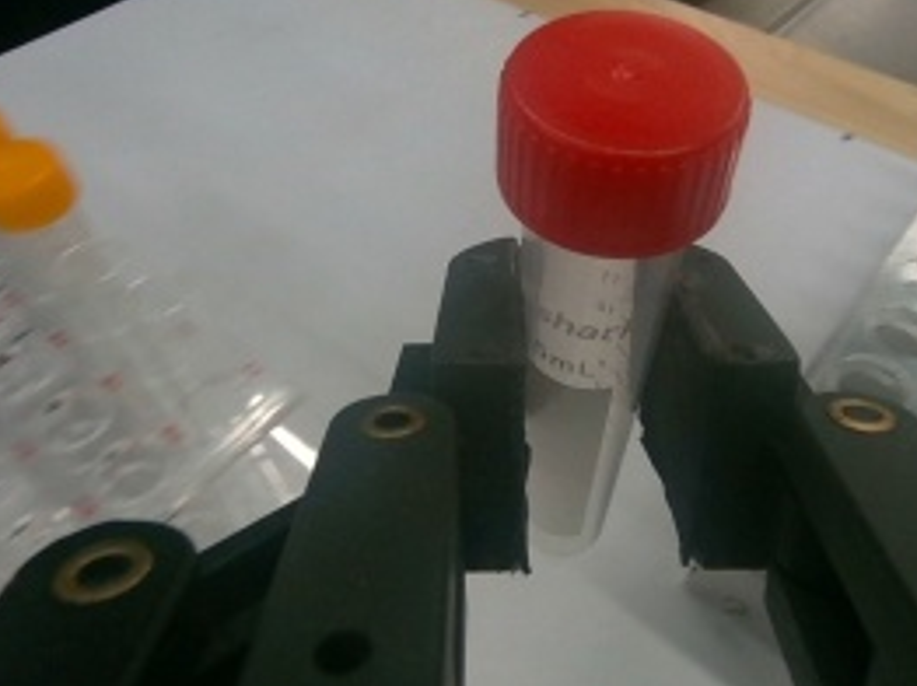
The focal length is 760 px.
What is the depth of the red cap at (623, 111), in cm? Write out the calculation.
Physical size ≈ 2.0 cm
Edge pixels: (615, 257), (629, 12)
Apparent size = √((629 - 615)² + (257 - 12)²) = 245 px
Distance from the camera = focal length × physical size / apparent size = 760 × 2.0 / 245 = 6.2 cm
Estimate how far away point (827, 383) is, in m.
0.191
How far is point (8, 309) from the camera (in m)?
0.210
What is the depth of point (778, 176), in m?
0.357
